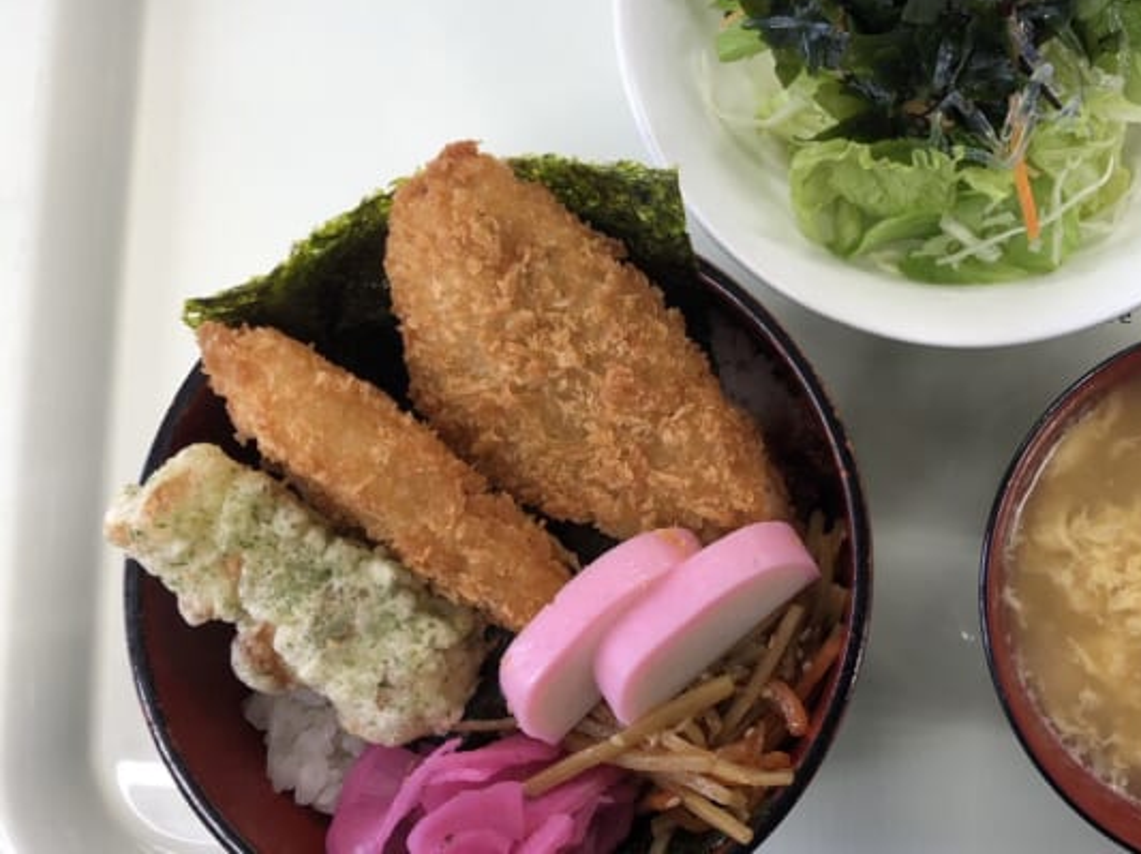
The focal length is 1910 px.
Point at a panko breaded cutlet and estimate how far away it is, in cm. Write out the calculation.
Position in the image: (561, 362)
Edge pixels: (399, 187), (728, 529)
Size in pixels = sqrt((728 - 399)^2 + (529 - 187)^2) = 475 px
Actual size ≈ 9.6 cm
Depth = focal length * actual size / size in pixels = 1910 * 9.6 / 475 = 38.6 cm
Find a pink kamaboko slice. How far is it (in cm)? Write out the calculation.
Position in the image: (698, 615)
Edge pixels: (600, 692), (797, 536)
Size in pixels = sqrt((797 - 600)^2 + (692 - 536)^2) = 251 px
Actual size ≈ 4.9 cm
Depth = focal length * actual size / size in pixels = 1910 * 4.9 / 251 = 37.3 cm
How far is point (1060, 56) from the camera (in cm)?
42.0
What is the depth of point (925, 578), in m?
0.42
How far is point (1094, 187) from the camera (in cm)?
41.3
